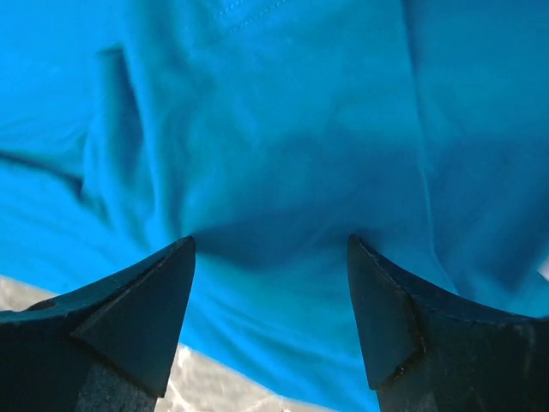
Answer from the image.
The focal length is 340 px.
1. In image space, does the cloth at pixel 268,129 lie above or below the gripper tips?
above
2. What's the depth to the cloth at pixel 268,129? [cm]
around 13.9 centimeters
